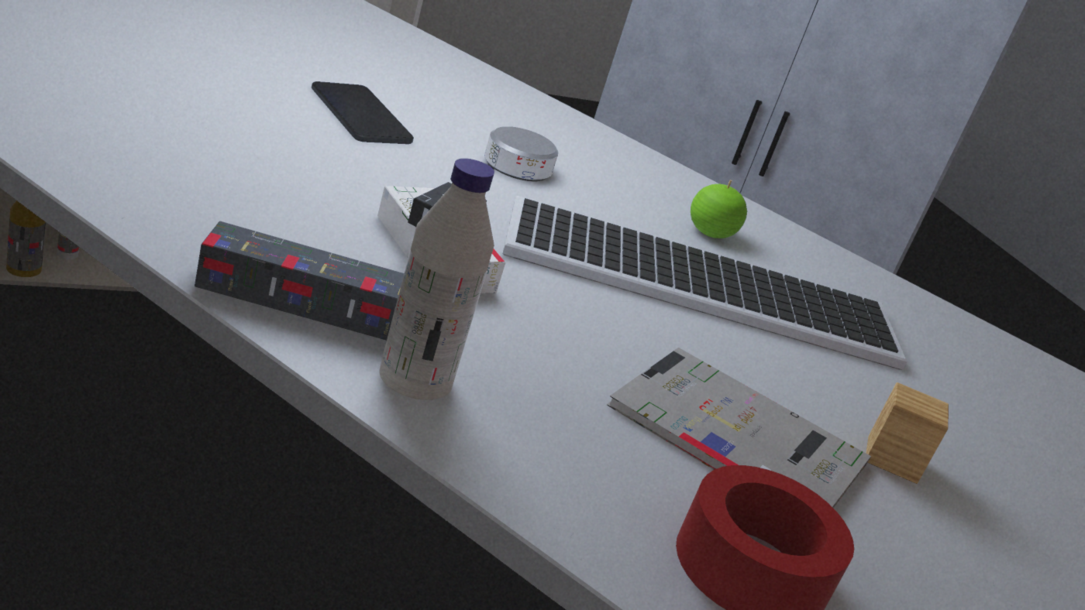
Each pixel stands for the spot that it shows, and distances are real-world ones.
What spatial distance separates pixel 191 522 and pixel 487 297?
3.338 feet

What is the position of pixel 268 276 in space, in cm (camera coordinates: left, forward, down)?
(22.4, 92.5, -2.3)

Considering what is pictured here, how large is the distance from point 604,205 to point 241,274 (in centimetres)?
52.9

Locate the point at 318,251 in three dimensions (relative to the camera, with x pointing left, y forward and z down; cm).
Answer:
(18.9, 95.7, -4.5)

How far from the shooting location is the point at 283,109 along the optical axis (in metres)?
1.311

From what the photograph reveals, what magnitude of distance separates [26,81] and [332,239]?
0.395 m

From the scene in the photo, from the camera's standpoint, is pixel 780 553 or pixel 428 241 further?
pixel 428 241

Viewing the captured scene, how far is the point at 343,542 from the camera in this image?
1914 millimetres

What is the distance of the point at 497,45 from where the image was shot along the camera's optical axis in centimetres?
414.2

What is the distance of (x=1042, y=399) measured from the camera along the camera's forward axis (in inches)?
47.92

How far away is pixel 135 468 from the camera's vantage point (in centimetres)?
192.4

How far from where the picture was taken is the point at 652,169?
149.1cm

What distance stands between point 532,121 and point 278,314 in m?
0.668

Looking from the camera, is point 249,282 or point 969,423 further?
point 969,423

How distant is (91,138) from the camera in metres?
1.110

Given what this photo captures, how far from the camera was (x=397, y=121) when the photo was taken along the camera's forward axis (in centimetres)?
135.9

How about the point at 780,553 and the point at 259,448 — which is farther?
the point at 259,448

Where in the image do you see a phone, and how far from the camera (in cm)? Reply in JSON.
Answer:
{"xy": [362, 113], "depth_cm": 134.8}
